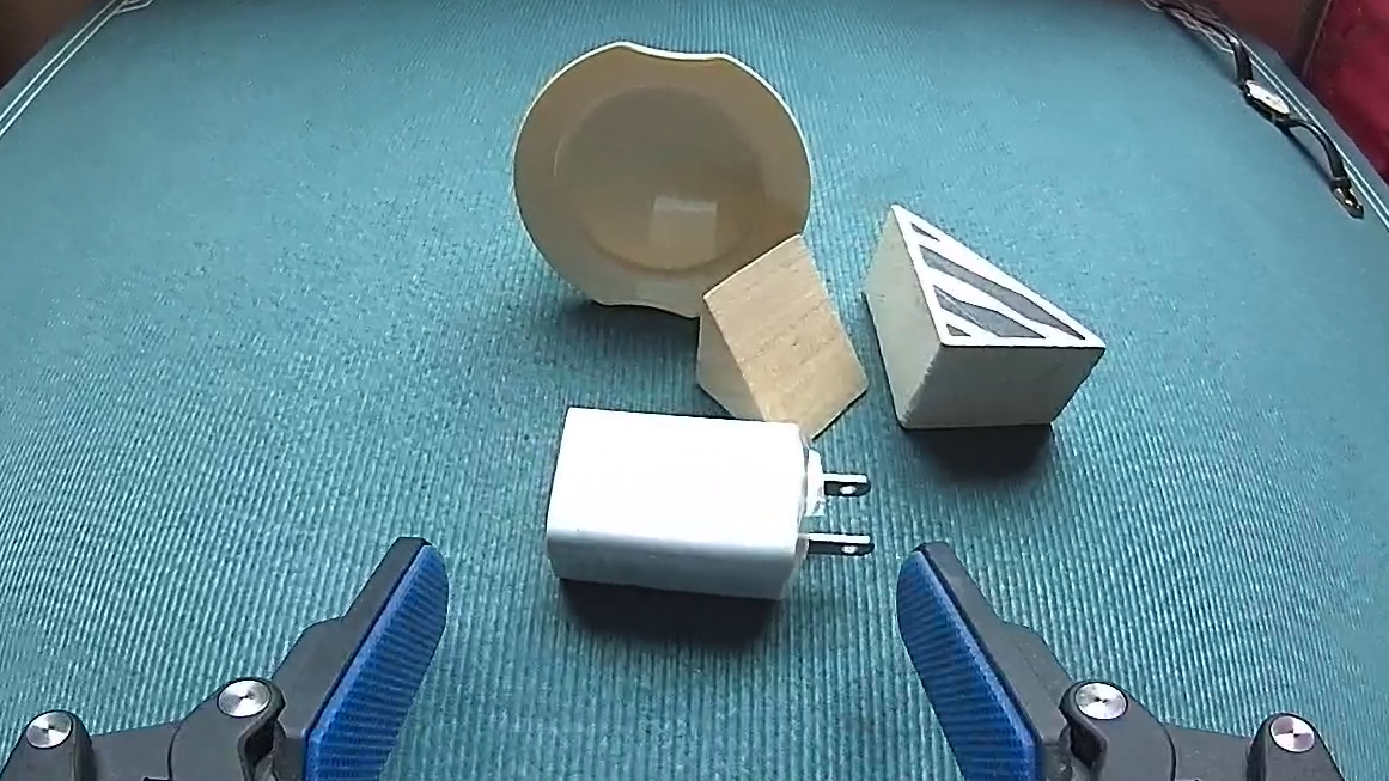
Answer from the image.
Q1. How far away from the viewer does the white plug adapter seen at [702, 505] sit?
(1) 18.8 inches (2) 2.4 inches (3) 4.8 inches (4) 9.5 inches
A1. 3

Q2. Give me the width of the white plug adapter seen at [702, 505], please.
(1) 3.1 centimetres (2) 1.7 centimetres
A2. 1

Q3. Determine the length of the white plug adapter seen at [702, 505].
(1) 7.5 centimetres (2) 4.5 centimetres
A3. 2

